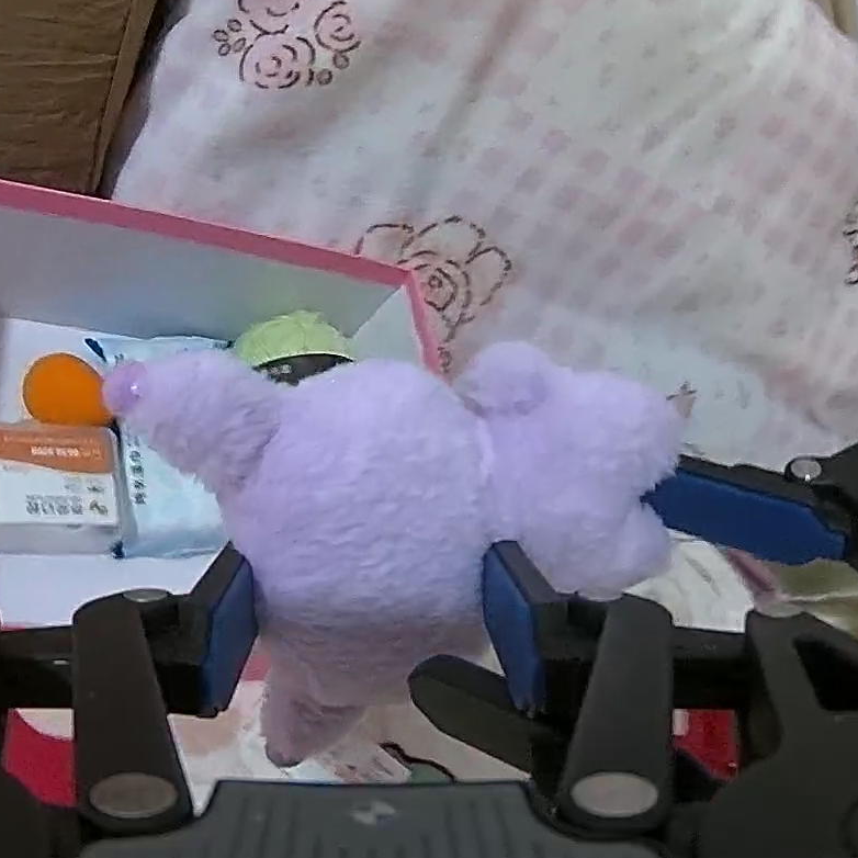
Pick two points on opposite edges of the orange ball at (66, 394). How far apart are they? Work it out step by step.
Actual size ≈ 3.6 cm
Edges: (65, 425), (68, 353)
Size in the image = √((68 - 65)² + (425 - 353)²) = 72 px
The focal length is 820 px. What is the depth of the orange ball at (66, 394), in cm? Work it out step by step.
Distance = focal length · actual size / size in the image = 820 · 3.6 / 72 = 41.0 cm
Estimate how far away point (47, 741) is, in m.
0.325
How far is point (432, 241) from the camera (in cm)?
46.4
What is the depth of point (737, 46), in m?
0.411
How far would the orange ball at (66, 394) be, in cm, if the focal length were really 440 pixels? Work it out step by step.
Distance = focal length · actual size / size in the image = 440 · 3.6 / 72 = 22.0 cm
